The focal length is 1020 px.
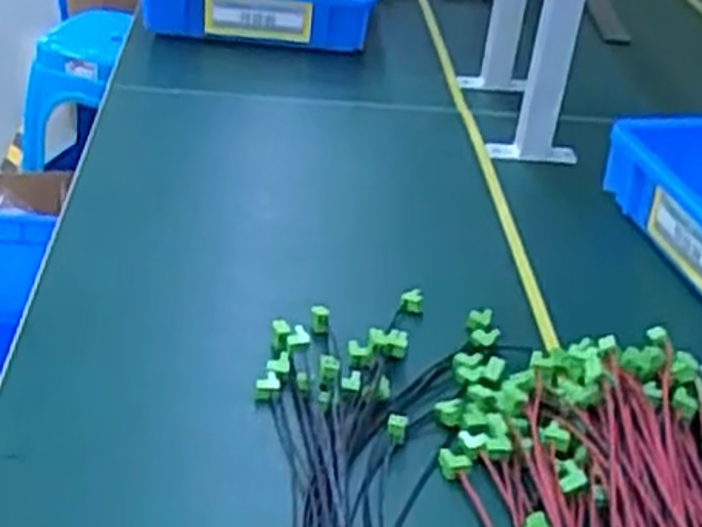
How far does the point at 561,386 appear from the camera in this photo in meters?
0.703

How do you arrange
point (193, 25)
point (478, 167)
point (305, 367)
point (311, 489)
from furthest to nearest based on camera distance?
point (193, 25) > point (478, 167) > point (305, 367) > point (311, 489)

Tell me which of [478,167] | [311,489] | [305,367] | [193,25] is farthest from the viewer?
[193,25]

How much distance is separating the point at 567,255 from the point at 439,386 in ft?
1.378

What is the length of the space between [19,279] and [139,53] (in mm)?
380

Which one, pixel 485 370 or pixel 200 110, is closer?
pixel 485 370

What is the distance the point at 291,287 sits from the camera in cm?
109.1

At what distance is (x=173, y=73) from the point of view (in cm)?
110.3

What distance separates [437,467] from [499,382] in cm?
8.9

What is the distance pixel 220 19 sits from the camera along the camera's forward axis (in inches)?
46.69

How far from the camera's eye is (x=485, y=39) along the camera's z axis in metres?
1.612

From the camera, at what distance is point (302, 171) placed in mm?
1146

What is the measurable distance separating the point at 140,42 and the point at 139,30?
0.020 metres

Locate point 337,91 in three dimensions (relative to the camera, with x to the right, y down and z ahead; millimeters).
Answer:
(-16, -192, 1148)

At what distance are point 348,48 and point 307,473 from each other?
0.721 metres

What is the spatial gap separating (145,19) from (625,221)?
57.7 centimetres

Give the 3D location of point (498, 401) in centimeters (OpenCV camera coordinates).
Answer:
(9.8, 9.3, 69.4)

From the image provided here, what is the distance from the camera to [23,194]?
1612mm

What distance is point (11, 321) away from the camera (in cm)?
132.8

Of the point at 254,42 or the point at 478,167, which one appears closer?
the point at 478,167

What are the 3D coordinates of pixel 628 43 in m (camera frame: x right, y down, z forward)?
(0.374, -0.297, 1.427)

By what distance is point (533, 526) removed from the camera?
1.974 ft
